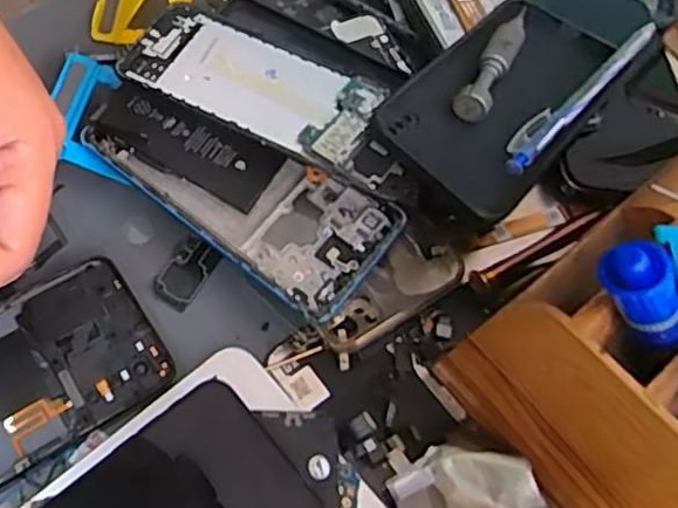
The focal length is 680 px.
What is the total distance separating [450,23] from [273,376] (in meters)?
0.23

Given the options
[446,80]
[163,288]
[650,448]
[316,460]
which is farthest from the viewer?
[446,80]

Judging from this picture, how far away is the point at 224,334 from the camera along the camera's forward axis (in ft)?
1.12

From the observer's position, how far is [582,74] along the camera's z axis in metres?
0.41

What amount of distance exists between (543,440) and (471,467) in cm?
3.3

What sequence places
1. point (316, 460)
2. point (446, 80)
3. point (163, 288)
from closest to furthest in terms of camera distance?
point (316, 460), point (163, 288), point (446, 80)

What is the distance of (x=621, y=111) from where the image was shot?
463 mm

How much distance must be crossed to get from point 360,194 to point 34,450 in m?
0.20

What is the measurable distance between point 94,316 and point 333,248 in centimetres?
12.2

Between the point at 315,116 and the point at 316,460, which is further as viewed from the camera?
the point at 315,116

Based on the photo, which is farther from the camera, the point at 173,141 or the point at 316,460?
the point at 173,141

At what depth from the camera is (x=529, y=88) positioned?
1.286 ft

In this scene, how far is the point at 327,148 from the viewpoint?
33.9 cm

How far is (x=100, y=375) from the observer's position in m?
0.31

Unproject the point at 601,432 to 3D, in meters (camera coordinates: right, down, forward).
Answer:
(0.092, 0.064, 0.289)

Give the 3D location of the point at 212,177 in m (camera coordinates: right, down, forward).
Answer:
(-0.066, -0.040, 0.344)

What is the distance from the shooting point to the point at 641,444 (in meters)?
0.28

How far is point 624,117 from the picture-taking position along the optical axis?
0.46 metres

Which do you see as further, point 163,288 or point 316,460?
point 163,288

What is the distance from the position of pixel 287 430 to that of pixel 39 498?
4.26 inches

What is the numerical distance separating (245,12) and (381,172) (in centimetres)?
13.6

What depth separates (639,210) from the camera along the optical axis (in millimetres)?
315

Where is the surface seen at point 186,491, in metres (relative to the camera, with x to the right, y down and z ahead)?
(-0.145, 0.218, 0.639)
